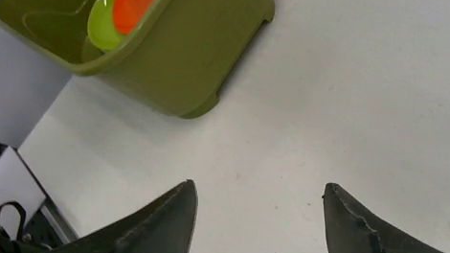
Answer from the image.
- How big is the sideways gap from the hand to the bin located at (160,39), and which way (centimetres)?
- left 11.4 centimetres
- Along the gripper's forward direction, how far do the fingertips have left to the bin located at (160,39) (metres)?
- 0.249 metres
